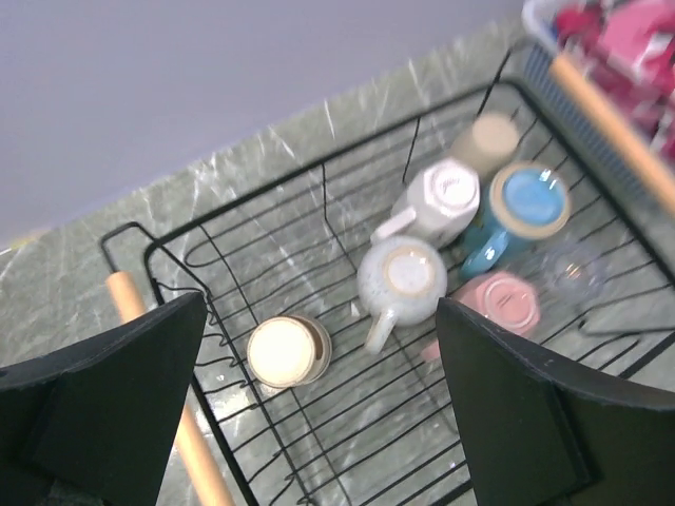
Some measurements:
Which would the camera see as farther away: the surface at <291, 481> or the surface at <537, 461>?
the surface at <291, 481>

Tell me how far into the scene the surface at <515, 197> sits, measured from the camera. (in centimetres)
41.3 centimetres

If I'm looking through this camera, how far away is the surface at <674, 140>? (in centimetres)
47.1 centimetres

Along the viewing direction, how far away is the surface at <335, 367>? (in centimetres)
49.1 centimetres

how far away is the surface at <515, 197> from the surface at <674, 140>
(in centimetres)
23.0 centimetres

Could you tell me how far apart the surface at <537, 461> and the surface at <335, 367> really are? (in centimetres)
42.8 centimetres

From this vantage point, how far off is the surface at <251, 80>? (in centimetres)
49.9 centimetres

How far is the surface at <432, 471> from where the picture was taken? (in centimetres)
46.3 centimetres

